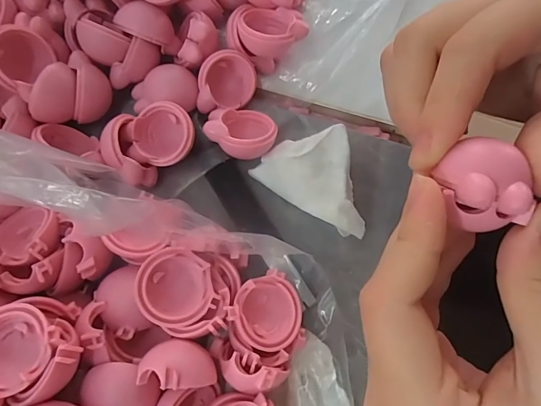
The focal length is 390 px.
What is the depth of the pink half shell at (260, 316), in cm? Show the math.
Opposite edges: (269, 270), (269, 352)
Physical span ~ 3.3 cm
Span in pixels = 352 - 270 = 82 px
Distance from the camera = focal length * physical span / span in pixels = 390 * 3.3 / 82 = 15.7 cm
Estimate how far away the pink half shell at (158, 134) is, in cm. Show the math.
Opposite edges: (129, 134), (194, 134)
Physical span ~ 3.1 cm
Span in pixels = 194 - 129 = 65 px
Distance from the camera = focal length * physical span / span in pixels = 390 * 3.1 / 65 = 18.6 cm
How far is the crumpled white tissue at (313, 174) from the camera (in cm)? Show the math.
Opposite edges: (248, 172), (350, 172)
Physical span ~ 4.9 cm
Span in pixels = 350 - 248 = 102 px
Distance from the camera = focal length * physical span / span in pixels = 390 * 4.9 / 102 = 18.7 cm
